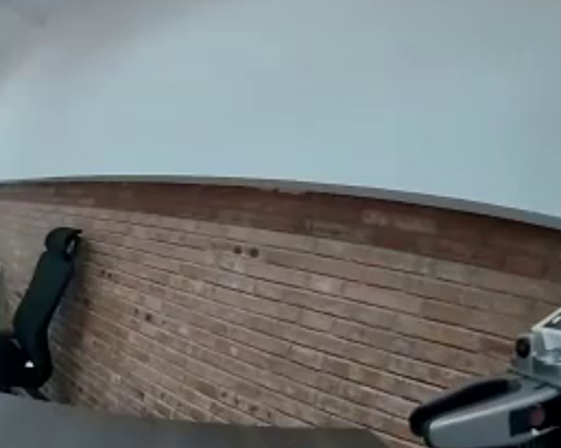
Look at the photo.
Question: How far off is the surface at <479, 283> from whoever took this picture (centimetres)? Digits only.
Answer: 80.4

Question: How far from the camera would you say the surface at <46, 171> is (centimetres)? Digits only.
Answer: 183.5

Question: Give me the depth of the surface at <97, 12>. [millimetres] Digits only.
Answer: 2082

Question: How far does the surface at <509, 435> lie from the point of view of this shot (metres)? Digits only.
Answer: 0.172

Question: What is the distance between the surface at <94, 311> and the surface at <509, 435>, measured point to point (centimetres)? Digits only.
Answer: 175.4

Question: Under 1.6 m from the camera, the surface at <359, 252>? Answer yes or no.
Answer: yes

